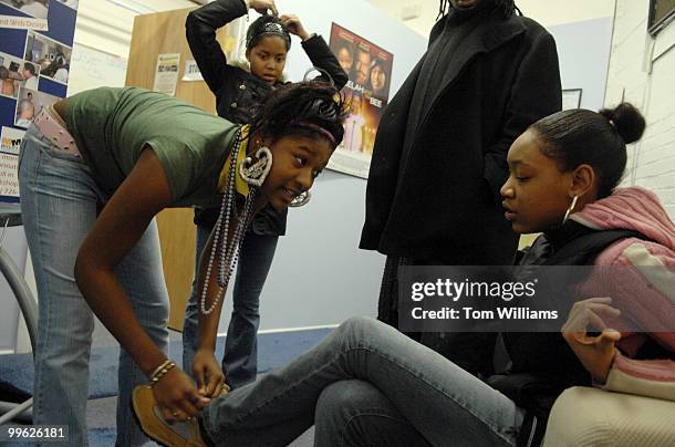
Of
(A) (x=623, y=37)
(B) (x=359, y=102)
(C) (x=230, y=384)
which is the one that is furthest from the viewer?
(B) (x=359, y=102)

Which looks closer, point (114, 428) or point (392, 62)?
point (114, 428)

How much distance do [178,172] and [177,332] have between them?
6.54 feet

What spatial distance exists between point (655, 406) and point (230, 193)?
669 mm

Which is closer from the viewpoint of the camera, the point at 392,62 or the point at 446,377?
the point at 446,377

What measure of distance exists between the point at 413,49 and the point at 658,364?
10.6ft

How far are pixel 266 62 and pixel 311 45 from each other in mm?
237

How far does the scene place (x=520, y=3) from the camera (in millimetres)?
3924

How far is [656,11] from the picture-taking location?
215cm

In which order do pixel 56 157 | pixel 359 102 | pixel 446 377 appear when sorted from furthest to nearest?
pixel 359 102
pixel 56 157
pixel 446 377

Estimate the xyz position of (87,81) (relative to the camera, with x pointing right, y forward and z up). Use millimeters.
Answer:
(-1501, 3327, 855)

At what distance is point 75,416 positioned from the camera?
0.91 metres

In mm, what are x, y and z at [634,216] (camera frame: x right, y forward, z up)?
(406, 756, 10)

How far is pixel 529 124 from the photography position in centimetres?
118

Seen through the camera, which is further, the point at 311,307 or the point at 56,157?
the point at 311,307

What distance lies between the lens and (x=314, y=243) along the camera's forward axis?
122 inches

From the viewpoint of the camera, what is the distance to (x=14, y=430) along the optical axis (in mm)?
1182

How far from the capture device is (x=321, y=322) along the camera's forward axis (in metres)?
3.26

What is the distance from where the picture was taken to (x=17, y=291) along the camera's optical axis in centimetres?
147

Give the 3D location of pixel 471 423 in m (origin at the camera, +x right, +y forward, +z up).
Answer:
(0.19, 0.77, -0.28)

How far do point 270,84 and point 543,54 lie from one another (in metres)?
0.79

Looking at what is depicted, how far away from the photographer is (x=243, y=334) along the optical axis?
5.43 feet

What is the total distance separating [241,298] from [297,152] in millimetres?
871
